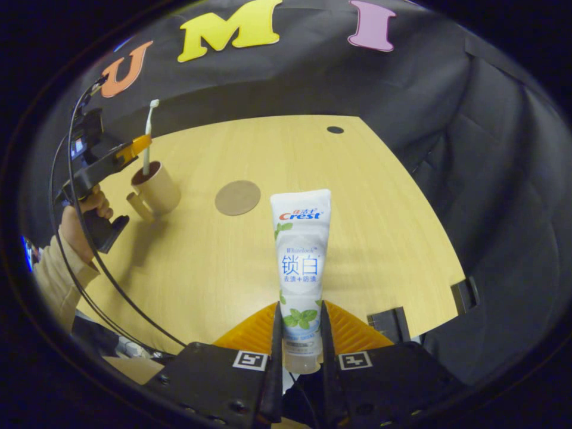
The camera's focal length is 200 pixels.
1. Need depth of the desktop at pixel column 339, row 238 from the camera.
314 millimetres
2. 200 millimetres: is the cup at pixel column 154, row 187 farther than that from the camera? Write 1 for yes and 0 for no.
1
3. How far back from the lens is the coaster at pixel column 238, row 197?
387 millimetres
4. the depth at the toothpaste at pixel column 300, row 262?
118 millimetres
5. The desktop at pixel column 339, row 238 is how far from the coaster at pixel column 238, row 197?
222 millimetres
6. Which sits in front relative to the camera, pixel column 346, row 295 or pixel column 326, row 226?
pixel column 326, row 226
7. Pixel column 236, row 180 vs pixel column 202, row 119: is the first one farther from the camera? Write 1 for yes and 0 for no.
0
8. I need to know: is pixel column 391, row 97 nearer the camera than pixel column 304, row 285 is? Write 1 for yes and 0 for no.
0
